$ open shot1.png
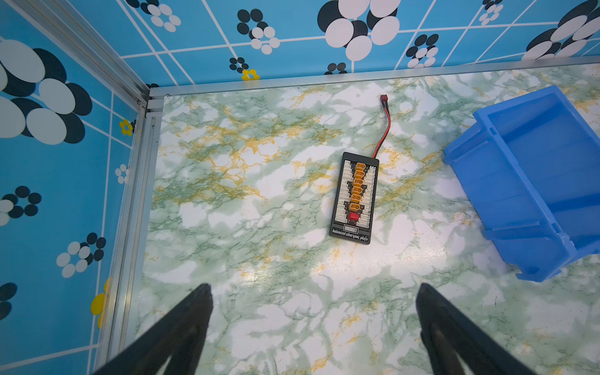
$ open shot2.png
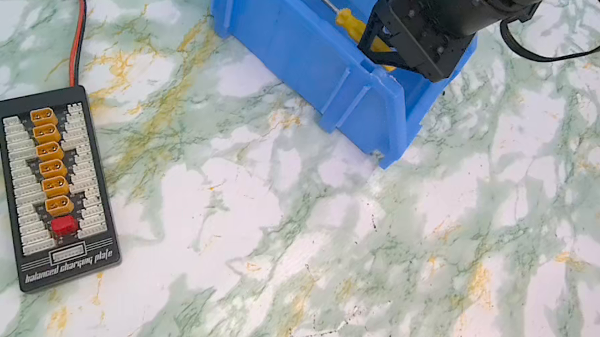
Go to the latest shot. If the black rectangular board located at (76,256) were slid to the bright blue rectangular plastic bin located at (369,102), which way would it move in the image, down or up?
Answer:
up
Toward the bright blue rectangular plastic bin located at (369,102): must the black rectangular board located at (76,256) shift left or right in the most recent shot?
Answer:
right
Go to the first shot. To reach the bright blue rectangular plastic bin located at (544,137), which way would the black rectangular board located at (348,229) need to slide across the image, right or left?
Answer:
right
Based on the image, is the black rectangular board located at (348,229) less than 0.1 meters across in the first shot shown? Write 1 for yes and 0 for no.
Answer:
1
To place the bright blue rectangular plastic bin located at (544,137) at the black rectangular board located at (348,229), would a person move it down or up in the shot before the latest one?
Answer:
down
